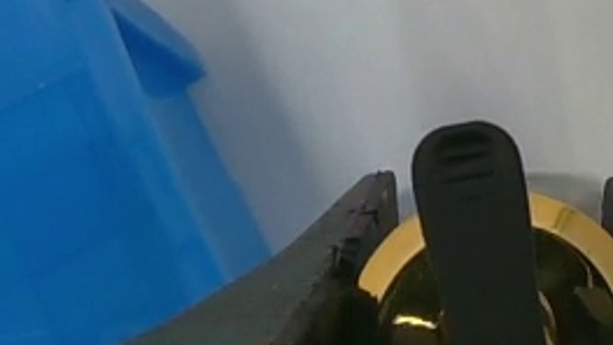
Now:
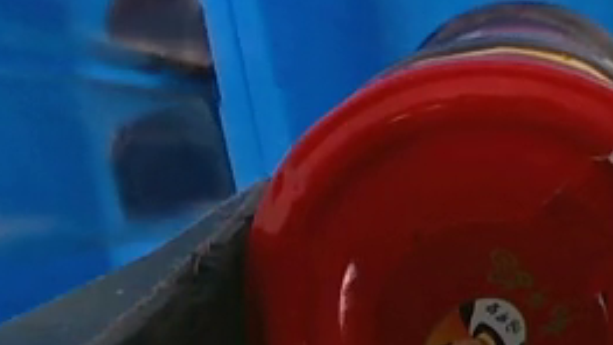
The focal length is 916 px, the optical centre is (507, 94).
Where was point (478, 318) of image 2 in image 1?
moved
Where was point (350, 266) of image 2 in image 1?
moved
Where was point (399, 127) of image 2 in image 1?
moved
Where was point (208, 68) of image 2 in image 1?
out of view
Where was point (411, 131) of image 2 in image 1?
moved
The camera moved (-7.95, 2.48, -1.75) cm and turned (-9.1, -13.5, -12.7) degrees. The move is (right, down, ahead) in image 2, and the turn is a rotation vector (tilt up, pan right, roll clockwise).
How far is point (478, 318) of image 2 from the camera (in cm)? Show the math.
In image 1: it moved, so can't triangulate
Depth ≈ 11.5 cm
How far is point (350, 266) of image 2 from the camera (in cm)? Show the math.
In image 1: it moved, so can't triangulate
Depth ≈ 11.4 cm
